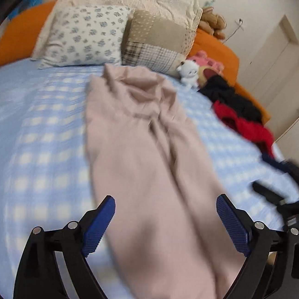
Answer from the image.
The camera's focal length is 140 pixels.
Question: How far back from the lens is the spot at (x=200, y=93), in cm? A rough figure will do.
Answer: That's 76 cm.

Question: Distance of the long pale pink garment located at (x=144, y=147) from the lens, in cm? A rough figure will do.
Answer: The camera is 27 cm from the long pale pink garment located at (x=144, y=147).

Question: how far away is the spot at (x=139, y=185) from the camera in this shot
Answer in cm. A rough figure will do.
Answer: Approximately 23 cm.

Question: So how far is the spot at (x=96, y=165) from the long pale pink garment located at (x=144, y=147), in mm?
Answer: About 100 mm apart.

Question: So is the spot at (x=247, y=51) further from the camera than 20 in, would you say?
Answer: yep

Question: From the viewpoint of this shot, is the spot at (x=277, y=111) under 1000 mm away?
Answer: nope

